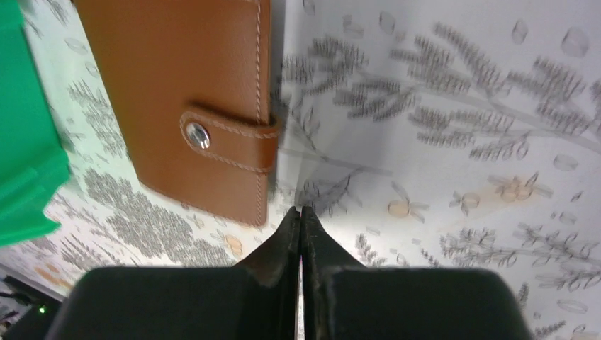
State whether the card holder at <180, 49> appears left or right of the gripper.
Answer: left
